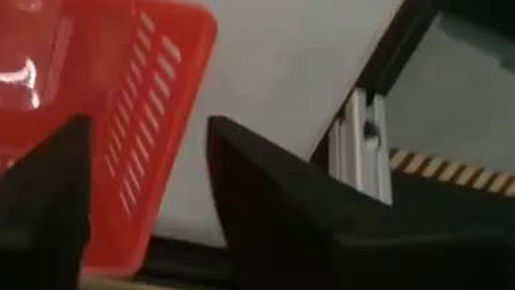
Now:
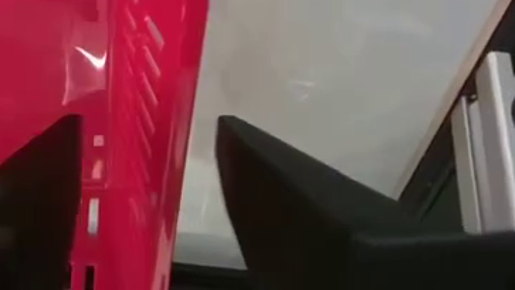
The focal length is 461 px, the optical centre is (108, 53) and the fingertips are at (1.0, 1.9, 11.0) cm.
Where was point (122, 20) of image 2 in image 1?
[134, 39]
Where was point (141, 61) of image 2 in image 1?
[151, 71]
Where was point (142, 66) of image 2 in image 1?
[151, 74]
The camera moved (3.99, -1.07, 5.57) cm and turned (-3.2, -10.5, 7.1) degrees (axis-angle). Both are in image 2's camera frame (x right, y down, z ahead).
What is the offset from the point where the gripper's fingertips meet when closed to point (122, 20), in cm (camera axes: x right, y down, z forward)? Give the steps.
In image 1: (134, 39)
Lens distortion: small
Corrected for the turn = (134, 39) rotated by (3.2, 10.5, -7.1) degrees = (217, 4)
Shift in x = 217 − 122 = 95 px
Pixels from centre = 217 − 108 = 109 px
Depth = (focal length × move right − pixels from centre × move ahead) / shift = (461 × 3.99 − 109 × 5.57) / 95 = (1839.39 − 607.13) / 95 = 1232.26 / 95 = 13.0 cm
Right of the camera = (x − centre x) × depth / focal length = (122 − 108) × 13.0 / 461 = 0.4 cm
Down from the camera = (y − centre y) × depth / focal length = (20 − 53) × 13.0 / 461 = -0.9 cm
Offset = (right, down, depth) − fingertips = (0.4, -0.9, 13.0) − (1.0, 1.9, 11.0) = (-0.6, -2.8, 2.0) cm
Would closing now pinch that exact spot? no
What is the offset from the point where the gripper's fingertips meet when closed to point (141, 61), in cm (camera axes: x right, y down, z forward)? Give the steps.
In image 1: (151, 71)
Lens distortion: small
Corrected for the turn = (151, 71) rotated by (3.2, 10.5, -7.1) degrees = (239, 34)
Shift in x = 239 − 141 = 98 px
Pixels from centre = 239 − 108 = 131 px
Depth = (focal length × move right − pixels from centre × move ahead) / shift = (461 × 3.99 − 131 × 5.57) / 98 = (1839.39 − 729.67) / 98 = 1109.72 / 98 = 11.3 cm
Right of the camera = (x − centre x) × depth / focal length = (141 − 108) × 11.3 / 461 = 0.8 cm
Down from the camera = (y − centre y) × depth / focal length = (61 − 53) × 11.3 / 461 = 0.2 cm
Offset = (right, down, depth) − fingertips = (0.8, 0.2, 11.3) − (1.0, 1.9, 11.0) = (-0.2, -1.7, 0.3) cm
Would closing now pinch that exact spot? maybe
